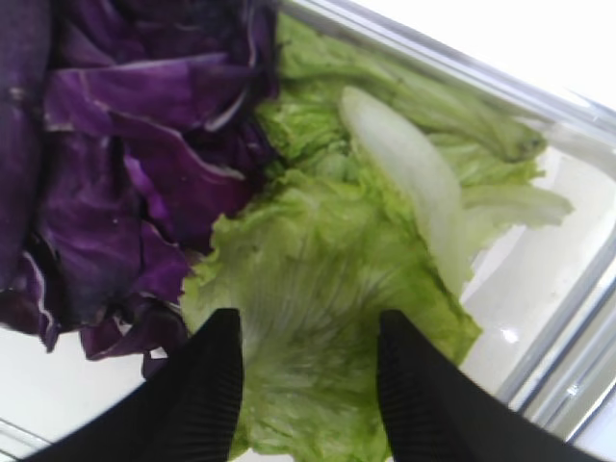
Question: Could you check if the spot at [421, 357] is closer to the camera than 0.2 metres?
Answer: yes

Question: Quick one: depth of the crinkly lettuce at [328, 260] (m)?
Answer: 0.121 metres

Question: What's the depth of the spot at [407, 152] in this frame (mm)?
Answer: 109 millimetres

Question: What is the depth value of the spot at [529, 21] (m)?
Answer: 0.127 metres

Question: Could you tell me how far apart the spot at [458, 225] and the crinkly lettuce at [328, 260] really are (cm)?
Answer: 3.3 centimetres

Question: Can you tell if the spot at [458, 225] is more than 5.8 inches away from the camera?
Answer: no

